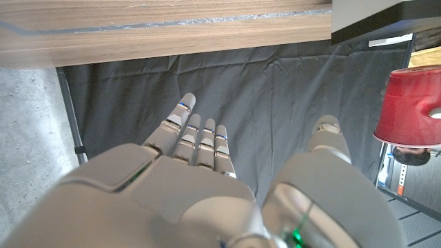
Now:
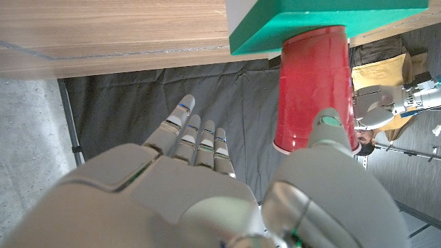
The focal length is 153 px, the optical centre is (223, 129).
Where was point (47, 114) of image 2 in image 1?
[47, 108]
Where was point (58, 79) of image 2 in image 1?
[57, 68]
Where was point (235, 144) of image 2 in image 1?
[260, 147]
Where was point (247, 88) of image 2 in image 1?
[278, 80]
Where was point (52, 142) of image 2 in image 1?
[53, 142]
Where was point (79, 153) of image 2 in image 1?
[83, 154]
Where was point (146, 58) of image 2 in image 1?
[155, 35]
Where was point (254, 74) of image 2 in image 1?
[288, 62]
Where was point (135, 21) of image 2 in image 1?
out of view
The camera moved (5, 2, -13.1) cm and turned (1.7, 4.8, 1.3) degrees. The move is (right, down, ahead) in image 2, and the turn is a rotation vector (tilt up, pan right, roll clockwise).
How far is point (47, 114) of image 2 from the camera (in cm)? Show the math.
In image 1: (47, 108)
Lens distortion: small
With the camera's turn undone = (47, 108) rotated by (-1.7, -4.8, -1.3) degrees = (14, 115)
Disparity in x = 14 - 47 = -33 px
Pixels from centre = 14 - 223 = -209 px
Depth = (focal length × move right - pixels from centre × move ahead) / disparity = (153 × 5 - (-209) × (-13.1)) / (-33) = (765 - 2737.9) / (-33) = -1972.9 / (-33) = 59.8 cm
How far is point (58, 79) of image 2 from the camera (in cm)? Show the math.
In image 1: (57, 68)
Lens distortion: small, but non-square pixels can throw off triangulation
Depth by eye ≈ 58.2 cm
